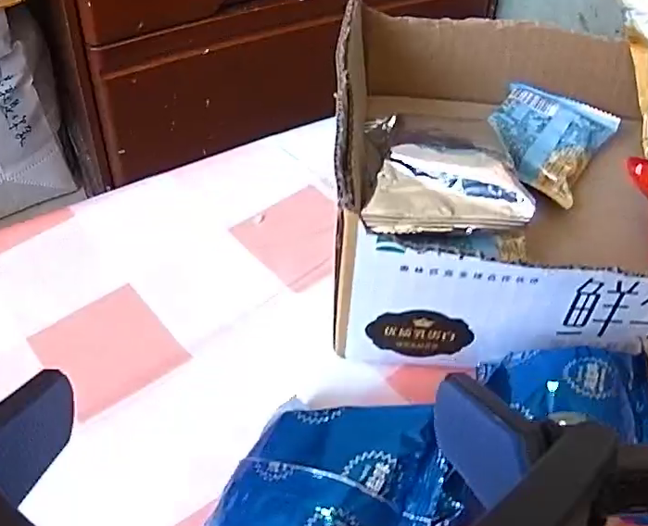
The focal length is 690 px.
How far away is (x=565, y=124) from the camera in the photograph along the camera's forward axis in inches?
14.11

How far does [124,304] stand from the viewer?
0.986 ft

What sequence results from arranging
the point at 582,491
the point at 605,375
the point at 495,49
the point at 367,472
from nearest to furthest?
the point at 582,491 < the point at 367,472 < the point at 605,375 < the point at 495,49

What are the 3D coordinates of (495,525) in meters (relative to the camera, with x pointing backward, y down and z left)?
(-0.072, 0.030, -0.020)

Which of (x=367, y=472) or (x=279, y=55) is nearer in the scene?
(x=367, y=472)

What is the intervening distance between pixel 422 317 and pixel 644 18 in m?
0.22

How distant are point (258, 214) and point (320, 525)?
0.19 meters

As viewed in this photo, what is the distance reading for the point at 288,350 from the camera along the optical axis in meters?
0.29

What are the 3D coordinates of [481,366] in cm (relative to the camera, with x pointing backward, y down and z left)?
(-27.5, 4.2, -6.4)

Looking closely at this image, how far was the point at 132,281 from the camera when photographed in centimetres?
30.9

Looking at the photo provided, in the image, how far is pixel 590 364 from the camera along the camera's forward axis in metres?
0.22

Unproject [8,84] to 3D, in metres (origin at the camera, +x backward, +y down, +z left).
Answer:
(-0.625, -0.177, 0.314)

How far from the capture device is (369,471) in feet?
0.64

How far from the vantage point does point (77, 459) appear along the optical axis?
248 millimetres

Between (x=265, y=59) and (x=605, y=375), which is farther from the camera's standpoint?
(x=265, y=59)

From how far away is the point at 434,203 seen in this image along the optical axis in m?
0.28

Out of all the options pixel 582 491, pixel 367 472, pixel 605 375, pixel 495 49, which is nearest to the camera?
pixel 582 491

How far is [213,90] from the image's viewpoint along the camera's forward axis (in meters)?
0.60

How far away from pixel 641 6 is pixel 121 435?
331mm

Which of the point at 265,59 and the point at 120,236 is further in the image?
the point at 265,59

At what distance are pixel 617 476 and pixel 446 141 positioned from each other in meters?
0.23

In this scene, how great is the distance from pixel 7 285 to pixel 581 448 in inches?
11.09

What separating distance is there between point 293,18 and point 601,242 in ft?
1.21
